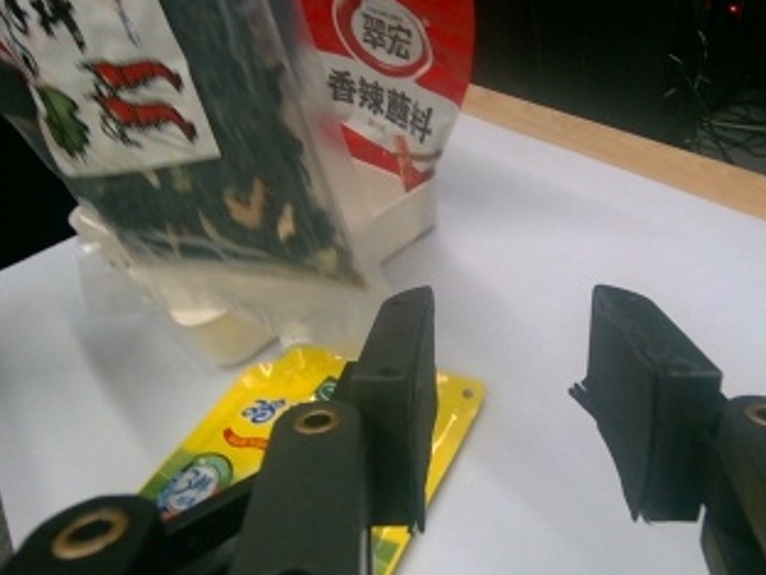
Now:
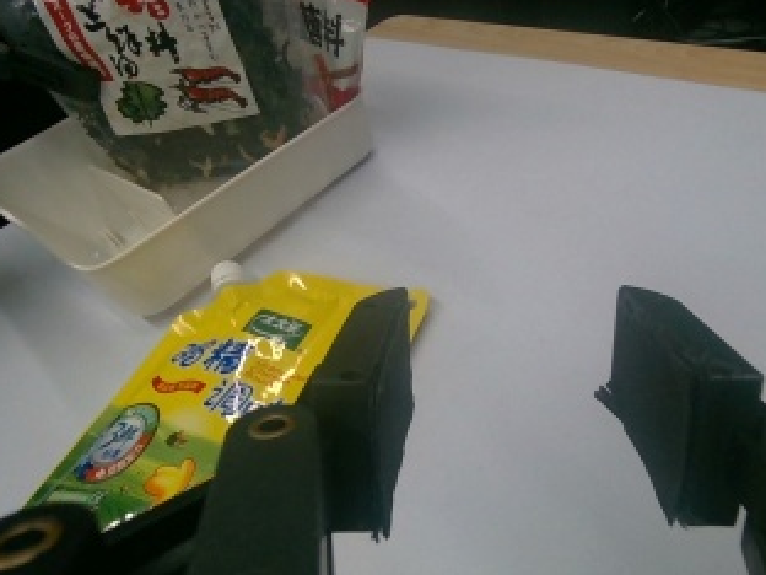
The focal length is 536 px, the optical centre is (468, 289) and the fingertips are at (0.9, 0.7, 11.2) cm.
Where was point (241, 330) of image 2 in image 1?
[309, 395]
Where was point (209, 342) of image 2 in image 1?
[279, 402]
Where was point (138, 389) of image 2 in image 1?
[210, 437]
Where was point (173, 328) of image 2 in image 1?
[242, 378]
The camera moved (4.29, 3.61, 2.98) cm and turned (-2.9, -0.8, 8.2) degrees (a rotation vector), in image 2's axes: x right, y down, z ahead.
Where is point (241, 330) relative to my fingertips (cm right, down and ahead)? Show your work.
Match in image 1: (309, 395)
Lens distortion: small
With the camera's turn undone = (309, 395) rotated by (2.9, 0.8, -8.2) degrees = (333, 387)
Disparity in x = 333 - 241 = 92 px
Pixels from centre = 333 - 468 = -135 px
Depth = (focal length · move right - pixels from centre · move ahead) / disparity = (536 · 4.29 - (-135) · 2.98) / 92 = (2299.44 - (-402.3)) / 92 = 2701.74 / 92 = 29.4 cm
Right of the camera = (x - centre x) · depth / focal length = (241 - 468) · 29.4 / 536 = -12.5 cm
Down from the camera = (y - centre y) · depth / focal length = (330 - 289) · 29.4 / 536 = 2.2 cm
From the fingertips = (right, down, depth) - fingertips = (-12.5, 2.2, 29.4) - (0.9, 0.7, 11.2) = (-13.4, 1.5, 18.2) cm
If I closed now, would that point be between the fingertips? no
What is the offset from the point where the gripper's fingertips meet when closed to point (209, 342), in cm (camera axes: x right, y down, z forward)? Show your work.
Match in image 1: (279, 402)
Lens distortion: small
With the camera's turn undone = (279, 402) rotated by (2.9, 0.8, -8.2) degrees = (305, 398)
Disparity in x = 305 - 209 = 96 px
Pixels from centre = 305 - 468 = -163 px
Depth = (focal length · move right - pixels from centre · move ahead) / disparity = (536 · 4.29 - (-163) · 2.98) / 96 = (2299.44 - (-485.74)) / 96 = 2785.18 / 96 = 29.0 cm
Right of the camera = (x - centre x) · depth / focal length = (209 - 468) · 29.0 / 536 = -14.0 cm
Down from the camera = (y - centre y) · depth / focal length = (342 - 289) · 29.0 / 536 = 2.9 cm
From the fingertips = (right, down, depth) - fingertips = (-14.0, 2.9, 29.0) - (0.9, 0.7, 11.2) = (-14.9, 2.2, 17.8) cm
If I closed now, would that point be between the fingertips? no
